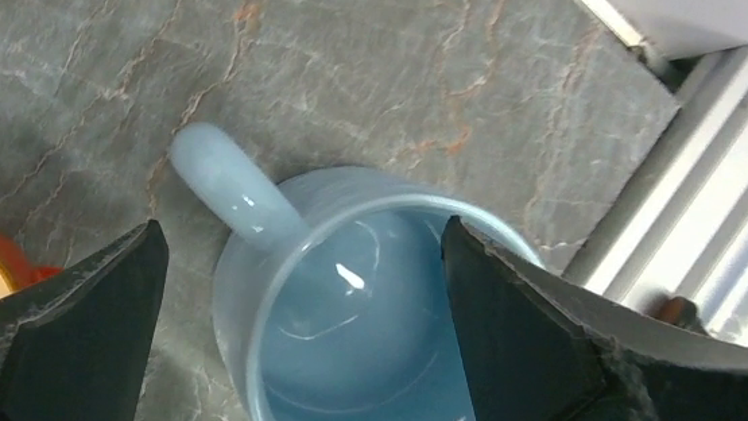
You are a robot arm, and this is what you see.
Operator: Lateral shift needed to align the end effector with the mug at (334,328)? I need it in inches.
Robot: 0.5 right
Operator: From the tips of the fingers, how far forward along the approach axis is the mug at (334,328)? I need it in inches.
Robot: 0.6
